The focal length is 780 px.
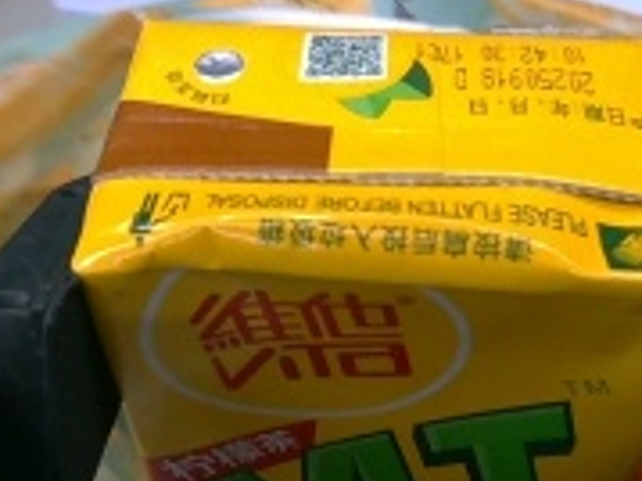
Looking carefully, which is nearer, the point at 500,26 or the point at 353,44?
the point at 353,44

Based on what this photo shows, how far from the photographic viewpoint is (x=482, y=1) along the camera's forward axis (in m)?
0.179

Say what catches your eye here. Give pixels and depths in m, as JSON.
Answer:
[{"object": "yellow VLT drink carton", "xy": [392, 281], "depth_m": 0.072}]

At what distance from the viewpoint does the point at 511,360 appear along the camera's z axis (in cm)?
7.8

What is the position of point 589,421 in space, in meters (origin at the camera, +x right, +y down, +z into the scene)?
(0.028, 0.019, 0.084)

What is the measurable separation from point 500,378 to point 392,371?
0.035 ft

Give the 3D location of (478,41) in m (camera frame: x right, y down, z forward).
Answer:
(0.019, -0.024, 0.091)

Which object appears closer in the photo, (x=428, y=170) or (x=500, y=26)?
(x=428, y=170)

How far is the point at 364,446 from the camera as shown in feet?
0.293

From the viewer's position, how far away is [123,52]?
0.165m

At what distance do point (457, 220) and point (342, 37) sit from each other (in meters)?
0.030

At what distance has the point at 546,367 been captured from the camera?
0.078 metres

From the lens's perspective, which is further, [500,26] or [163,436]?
[500,26]

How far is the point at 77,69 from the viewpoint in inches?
6.25

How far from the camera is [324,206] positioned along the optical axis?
0.243ft

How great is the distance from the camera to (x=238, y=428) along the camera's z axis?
8.9 centimetres
